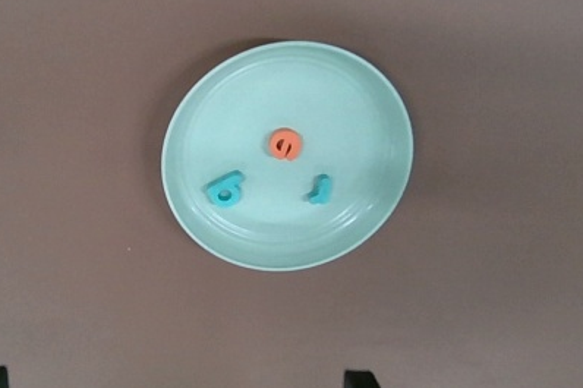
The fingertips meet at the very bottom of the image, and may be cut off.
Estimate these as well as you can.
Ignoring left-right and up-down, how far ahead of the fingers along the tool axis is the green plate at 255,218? Around 327 mm to go.
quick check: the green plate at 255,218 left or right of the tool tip My answer: right.
